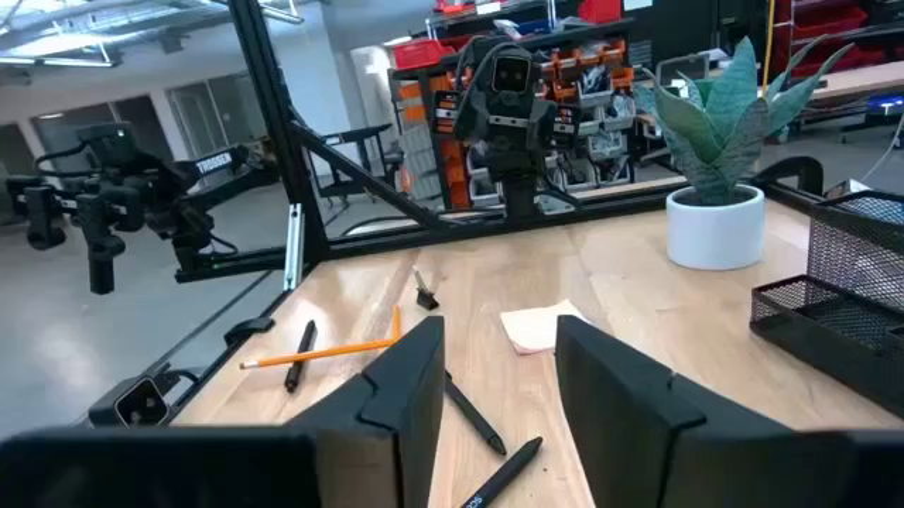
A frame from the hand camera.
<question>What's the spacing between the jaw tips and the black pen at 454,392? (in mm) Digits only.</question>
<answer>282</answer>
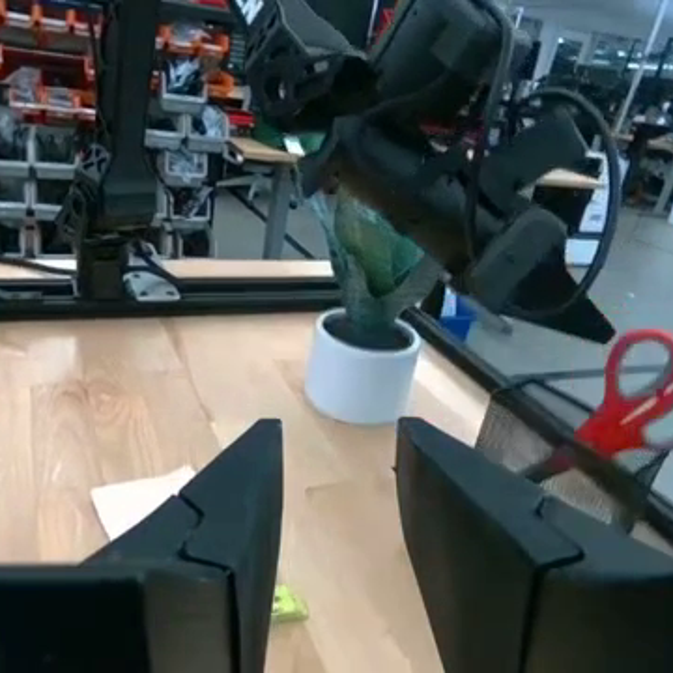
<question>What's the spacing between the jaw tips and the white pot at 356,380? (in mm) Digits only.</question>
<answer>417</answer>
